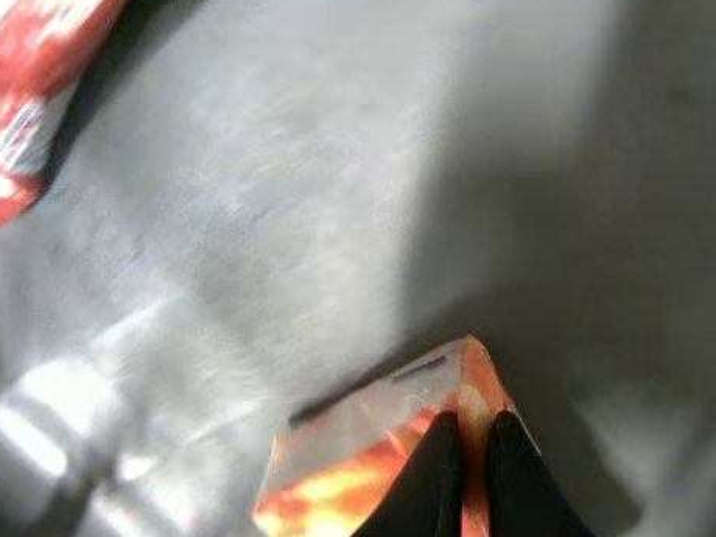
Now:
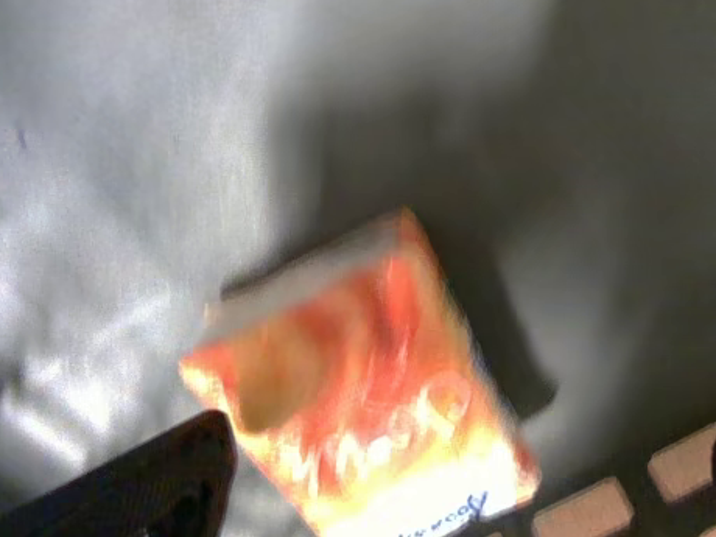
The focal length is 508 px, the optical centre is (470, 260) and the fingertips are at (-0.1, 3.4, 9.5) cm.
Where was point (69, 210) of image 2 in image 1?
[174, 315]
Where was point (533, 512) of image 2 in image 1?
out of view
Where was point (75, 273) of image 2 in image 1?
[174, 374]
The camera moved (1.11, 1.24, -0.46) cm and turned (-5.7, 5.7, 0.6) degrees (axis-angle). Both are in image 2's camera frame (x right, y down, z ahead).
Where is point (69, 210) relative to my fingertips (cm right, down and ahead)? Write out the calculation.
Same point in image 1: (174, 315)
Lens distortion: small
With the camera's turn undone = (174, 315) rotated by (5.7, -5.7, -0.6) degrees = (104, 270)
Disparity in y = 270 - 210 = 60 px
Pixels from centre = 270 - 260 = 10 px
Depth = (focal length · move down - pixels from centre · move ahead) / disparity = (508 · 1.24 - 10 · (-0.46)) / 60 = (629.92 - (-4.6)) / 60 = 634.52 / 60 = 10.6 cm
Right of the camera = (x - centre x) · depth / focal length = (69 - 470) · 10.6 / 508 = -8.4 cm
Down from the camera = (y - centre y) · depth / focal length = (210 - 260) · 10.6 / 508 = -1.0 cm
From the fingertips = (right, down, depth) - fingertips = (-8.4, -1.0, 10.6) - (-0.1, 3.4, 9.5) = (-8.3, -4.4, 1.1) cm
Between the fingers? no
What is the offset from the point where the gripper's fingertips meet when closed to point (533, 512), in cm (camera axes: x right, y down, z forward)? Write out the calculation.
Same point in image 1: out of view, so can't triangulate
Estimated depth ≈ 14.1 cm
Right of the camera = (x - centre x) · depth / focal length = (533 - 470) · 14.1 / 508 = 1.7 cm
Down from the camera = (y - centre y) · depth / focal length = (512 - 260) · 14.1 / 508 = 7.0 cm
From the fingertips = (right, down, depth) - fingertips = (1.7, 7.0, 14.1) - (-0.1, 3.4, 9.5) = (1.8, 3.6, 4.6) cm
Between the fingers? no
